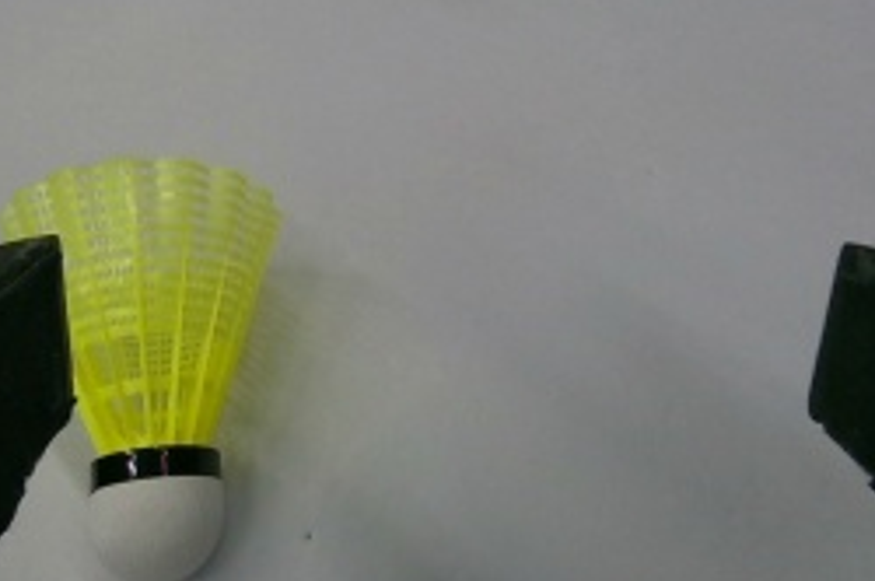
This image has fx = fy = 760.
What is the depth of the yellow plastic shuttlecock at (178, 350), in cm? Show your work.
Physical size ≈ 7.4 cm
Endpoints: (122, 159), (223, 502)
Apparent size = sqrt((223 - 122)^2 + (502 - 159)^2) = 358 px
Distance = focal length * physical size / apparent size = 760 * 7.4 / 358 = 15.7 cm
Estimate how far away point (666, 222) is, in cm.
20.0
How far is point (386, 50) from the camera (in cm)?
26.8
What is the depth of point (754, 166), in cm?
20.8
